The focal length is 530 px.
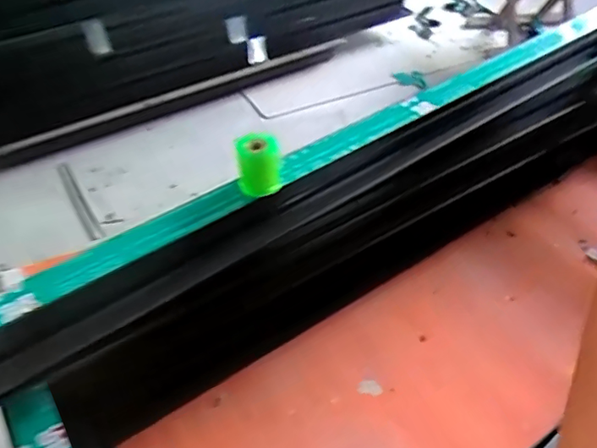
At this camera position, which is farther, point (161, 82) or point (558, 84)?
point (161, 82)

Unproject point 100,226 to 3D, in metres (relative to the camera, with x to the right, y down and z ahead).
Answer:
(-0.396, 0.004, 1.063)

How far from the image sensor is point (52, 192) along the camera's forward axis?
1.152 m

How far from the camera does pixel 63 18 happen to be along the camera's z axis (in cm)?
112.1

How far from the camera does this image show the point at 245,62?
137.7cm

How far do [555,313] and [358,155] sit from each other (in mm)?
440

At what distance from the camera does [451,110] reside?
767 millimetres

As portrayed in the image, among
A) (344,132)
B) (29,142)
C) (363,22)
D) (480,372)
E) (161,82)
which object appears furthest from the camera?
(363,22)

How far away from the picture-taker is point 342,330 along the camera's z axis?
865 millimetres

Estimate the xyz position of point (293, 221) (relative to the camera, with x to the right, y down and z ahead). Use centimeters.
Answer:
(-0.6, -0.4, 67.1)

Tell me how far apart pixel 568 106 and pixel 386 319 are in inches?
20.30

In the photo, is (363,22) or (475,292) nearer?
(475,292)

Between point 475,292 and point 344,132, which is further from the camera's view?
point 475,292

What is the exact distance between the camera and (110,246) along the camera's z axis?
0.542 metres

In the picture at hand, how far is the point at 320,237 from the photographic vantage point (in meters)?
0.740

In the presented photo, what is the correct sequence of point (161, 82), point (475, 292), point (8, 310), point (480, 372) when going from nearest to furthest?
1. point (8, 310)
2. point (480, 372)
3. point (475, 292)
4. point (161, 82)

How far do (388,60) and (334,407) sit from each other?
3.817ft

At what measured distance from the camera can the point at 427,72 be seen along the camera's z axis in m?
1.521

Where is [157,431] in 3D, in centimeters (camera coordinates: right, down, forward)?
(-19.7, 29.0, 74.5)

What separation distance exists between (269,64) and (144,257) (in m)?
0.972

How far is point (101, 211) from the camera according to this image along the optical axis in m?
1.113

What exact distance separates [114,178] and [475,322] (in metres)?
0.789

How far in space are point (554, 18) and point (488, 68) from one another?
967 mm
